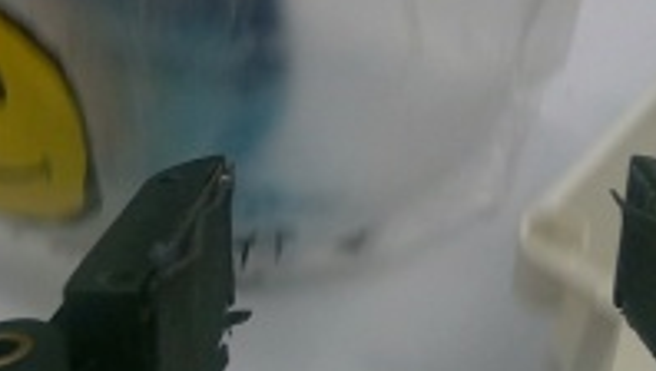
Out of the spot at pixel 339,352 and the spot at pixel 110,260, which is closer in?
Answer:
spot at pixel 110,260
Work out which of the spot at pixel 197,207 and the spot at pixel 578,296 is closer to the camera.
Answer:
spot at pixel 197,207
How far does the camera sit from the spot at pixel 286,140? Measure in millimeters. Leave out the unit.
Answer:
237
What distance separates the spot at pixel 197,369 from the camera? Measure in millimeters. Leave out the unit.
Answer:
81
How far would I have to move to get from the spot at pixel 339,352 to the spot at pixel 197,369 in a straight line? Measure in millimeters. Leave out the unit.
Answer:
191
